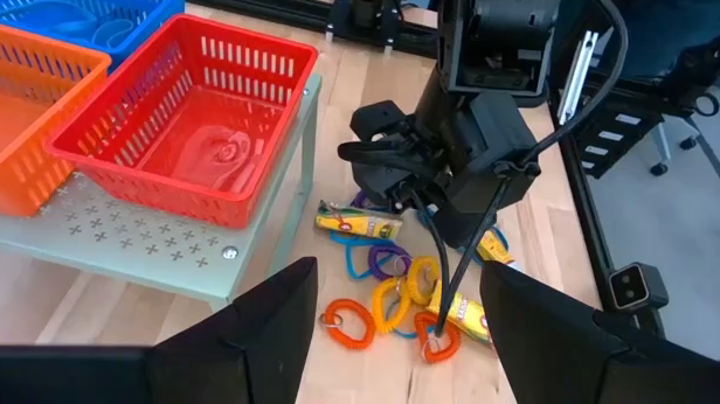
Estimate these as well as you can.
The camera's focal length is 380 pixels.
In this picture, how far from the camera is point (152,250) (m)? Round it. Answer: 0.23 m
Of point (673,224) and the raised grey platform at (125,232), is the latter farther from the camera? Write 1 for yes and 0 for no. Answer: 0
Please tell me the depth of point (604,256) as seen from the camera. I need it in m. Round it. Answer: 0.49 m
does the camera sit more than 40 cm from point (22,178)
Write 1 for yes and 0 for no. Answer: 0
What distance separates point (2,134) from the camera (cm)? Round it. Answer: 26 cm
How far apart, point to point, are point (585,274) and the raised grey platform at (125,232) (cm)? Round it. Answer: 49 cm
